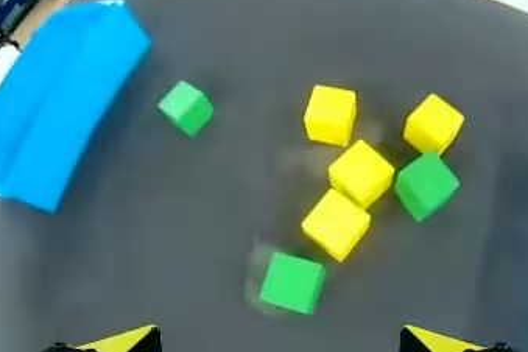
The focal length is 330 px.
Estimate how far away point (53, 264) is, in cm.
25.3
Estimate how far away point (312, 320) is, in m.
0.206
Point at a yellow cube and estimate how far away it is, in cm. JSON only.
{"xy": [335, 223], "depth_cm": 19.1}
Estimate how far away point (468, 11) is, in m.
0.256
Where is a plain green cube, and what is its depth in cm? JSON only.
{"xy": [186, 106], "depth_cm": 23.8}
